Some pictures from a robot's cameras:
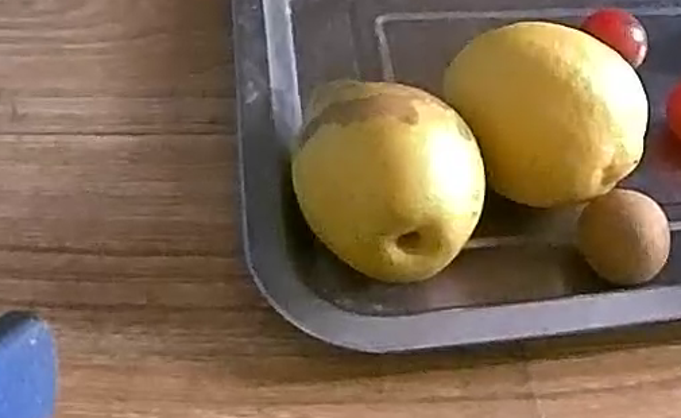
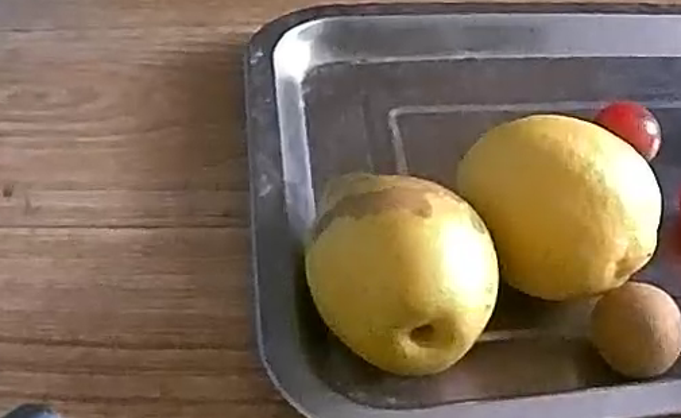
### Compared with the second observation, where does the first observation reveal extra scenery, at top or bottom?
bottom

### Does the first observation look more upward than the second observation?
no

